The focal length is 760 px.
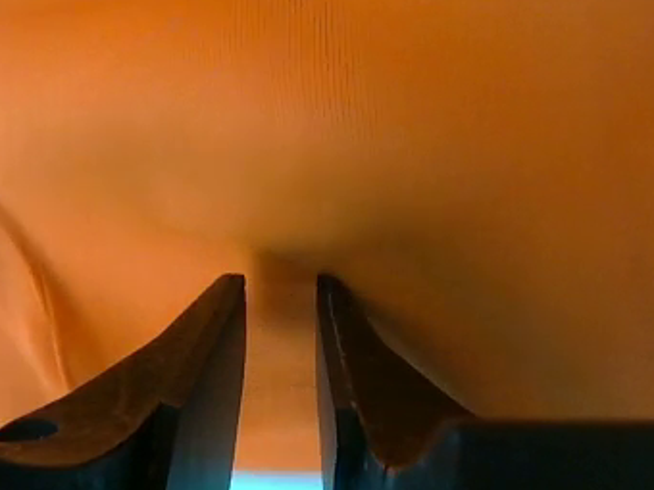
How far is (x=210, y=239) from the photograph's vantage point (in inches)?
5.84

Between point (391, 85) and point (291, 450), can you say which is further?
point (291, 450)

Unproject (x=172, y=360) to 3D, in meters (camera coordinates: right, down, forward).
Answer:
(-0.020, 0.015, 0.098)

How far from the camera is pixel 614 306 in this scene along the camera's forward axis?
0.13 m

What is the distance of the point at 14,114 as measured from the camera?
0.483 ft

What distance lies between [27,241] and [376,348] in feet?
0.32

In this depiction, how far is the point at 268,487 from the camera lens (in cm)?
18.4

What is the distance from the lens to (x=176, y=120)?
0.13 metres

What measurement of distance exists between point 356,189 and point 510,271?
3.0 centimetres

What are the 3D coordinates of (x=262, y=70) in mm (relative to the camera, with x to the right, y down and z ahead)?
(-11, -29, 124)

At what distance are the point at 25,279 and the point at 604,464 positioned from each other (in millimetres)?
163

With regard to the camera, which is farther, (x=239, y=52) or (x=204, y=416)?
(x=239, y=52)

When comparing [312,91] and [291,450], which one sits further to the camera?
[291,450]

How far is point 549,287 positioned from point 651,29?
46mm

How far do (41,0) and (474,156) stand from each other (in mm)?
83

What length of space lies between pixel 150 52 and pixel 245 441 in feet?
0.30

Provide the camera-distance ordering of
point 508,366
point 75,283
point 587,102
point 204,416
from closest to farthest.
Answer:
point 204,416 → point 587,102 → point 508,366 → point 75,283

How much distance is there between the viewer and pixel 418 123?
0.12 m

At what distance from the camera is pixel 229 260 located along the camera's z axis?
150 millimetres

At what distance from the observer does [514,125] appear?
116mm

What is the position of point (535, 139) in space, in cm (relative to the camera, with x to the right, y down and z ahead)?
(3.2, -1.6, 11.7)

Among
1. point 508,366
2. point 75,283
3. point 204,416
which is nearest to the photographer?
point 204,416

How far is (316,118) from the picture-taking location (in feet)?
0.41
